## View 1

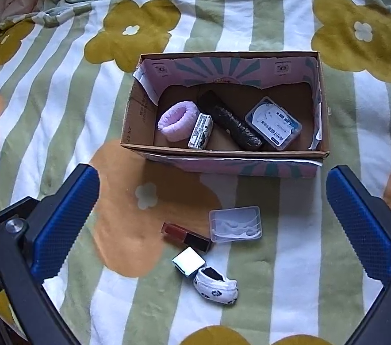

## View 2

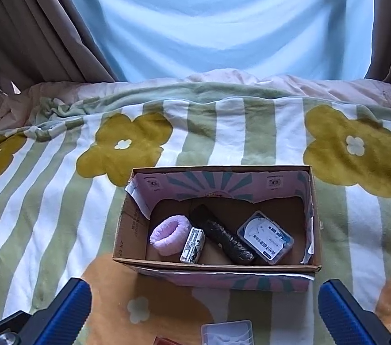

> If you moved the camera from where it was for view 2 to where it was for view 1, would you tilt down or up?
Down
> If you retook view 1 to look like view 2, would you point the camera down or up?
Up
